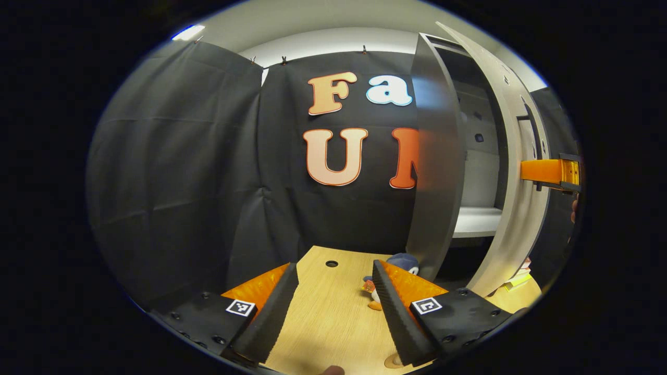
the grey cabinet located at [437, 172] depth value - 35.6 cm
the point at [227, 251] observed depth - 64.2 cm
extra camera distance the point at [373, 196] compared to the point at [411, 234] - 20.8 cm
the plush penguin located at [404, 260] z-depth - 35.9 cm
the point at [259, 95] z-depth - 82.1 cm
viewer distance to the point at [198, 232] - 51.8 cm
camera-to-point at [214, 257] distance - 57.3 cm
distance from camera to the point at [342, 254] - 76.1 cm
